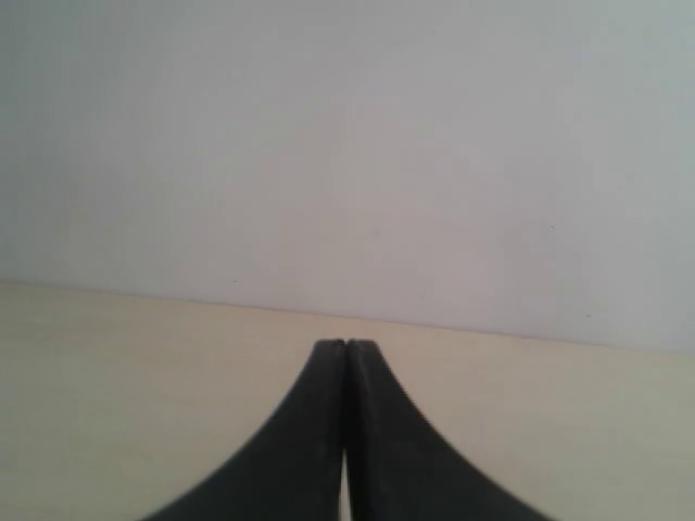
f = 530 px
distance camera the table near [130, 368]
That's 52.5cm.
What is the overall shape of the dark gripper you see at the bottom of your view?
Roughly triangular, narrowing upward
what is distance of the grey wall near [349, 141] to the camera
It's about 61.2cm away.
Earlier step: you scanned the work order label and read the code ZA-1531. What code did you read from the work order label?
The code I read from the work order label was ZA-1531.
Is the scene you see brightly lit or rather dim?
The scene is rather dim, with soft, muted light.
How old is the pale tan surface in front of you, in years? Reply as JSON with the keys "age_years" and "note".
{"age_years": null, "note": "The age of the surface can't be told from the photo."}
